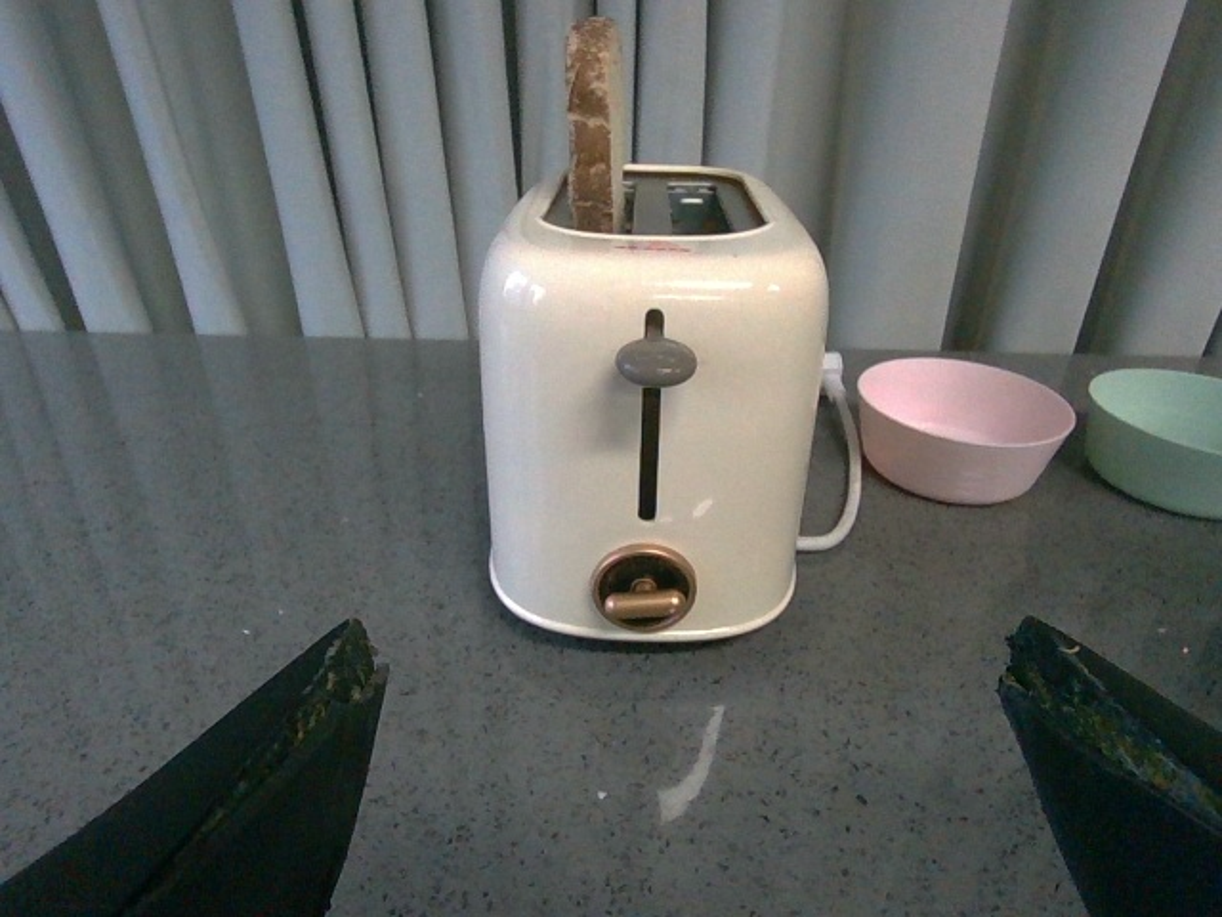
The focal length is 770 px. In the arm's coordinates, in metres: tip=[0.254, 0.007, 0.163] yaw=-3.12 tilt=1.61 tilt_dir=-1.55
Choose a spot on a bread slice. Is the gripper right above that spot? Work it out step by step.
Bread slice: at (594, 117)
Going straight down, the gripper lands: below the image
Offset right in the image ≈ -0.015 m
Offset up in the image ≈ 0.245 m
Image right, in the arm's axes = (cos(yaw), sin(yaw)) = (cos(-3.12), sin(-3.12)) = (-1.000, -0.022)
Image up, in the arm's axes = (-sin(yaw), cos(yaw)) = (0.022, -1.000)
Move = offset right × image right + offset up × image up = -0.015 × (-1.000, -0.022) + 0.245 × (0.022, -1.000) = (0.020, -0.245) m
New position = tip + move = (0.254, 0.007) + (0.020, -0.245) = (0.274, -0.238) m
Length of the move = √(0.020² + (-0.245)²) = 0.246 m
Lined up (within 0.02 m)? 0.246 ≥ 0.02, so no
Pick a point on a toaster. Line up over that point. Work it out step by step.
Toaster: at (650, 459)
Going straight down, the gripper lands: below the image
Offset right in the image ≈ 0.007 m
Offset up in the image ≈ 0.151 m
Image right, in the arm's axes = (cos(yaw), sin(yaw)) = (cos(-3.12), sin(-3.12)) = (-1.000, -0.022)
Image up, in the arm's axes = (-sin(yaw), cos(yaw)) = (0.022, -1.000)
Move = offset right × image right + offset up × image up = 0.007 × (-1.000, -0.022) + 0.151 × (0.022, -1.000) = (-0.004, -0.151) m
New position = tip + move = (0.254, 0.007) + (-0.004, -0.151) = (0.250, -0.144) m
Length of the move = √((-0.004)² + (-0.151)²) = 0.151 m
Lined up already (within 0.02 m)? 0.151 ≥ 0.02, so no
